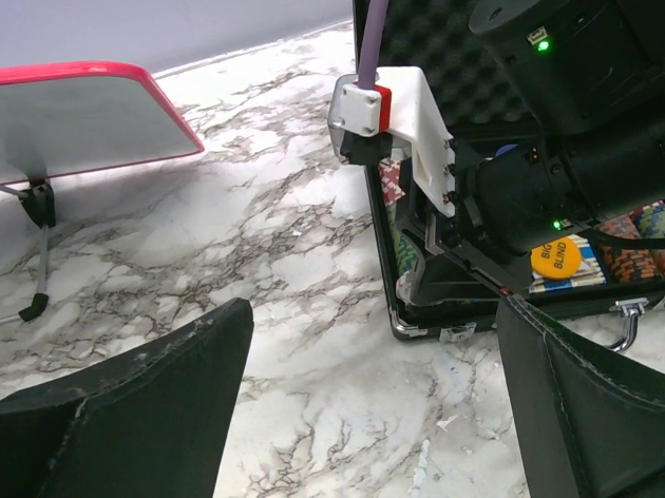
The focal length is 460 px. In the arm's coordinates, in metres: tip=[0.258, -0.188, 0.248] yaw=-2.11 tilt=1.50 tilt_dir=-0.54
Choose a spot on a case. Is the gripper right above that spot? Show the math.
Case: pixel (426, 38)
Going straight down, the gripper lands at: (373, 461)
Error right in the image ≈ 0.039 m
Error up in the image ≈ 0.331 m
Image right, in the arm's axes = (cos(yaw), sin(yaw)) = (cos(-2.11), sin(-2.11)) = (-0.513, -0.858)
Image up, in the arm's axes = (-sin(yaw), cos(yaw)) = (0.858, -0.513)
Move = error right × image right + error up × image up = 0.039 × (-0.513, -0.858) + 0.331 × (0.858, -0.513) = (0.264, -0.203) m
New position = tip + move = (0.258, -0.188) + (0.264, -0.203) = (0.522, -0.391) m
Length of the move = √(0.264² + (-0.203)²) = 0.333 m
Lined up (within 0.02 m)? 0.333 ≥ 0.02, so no
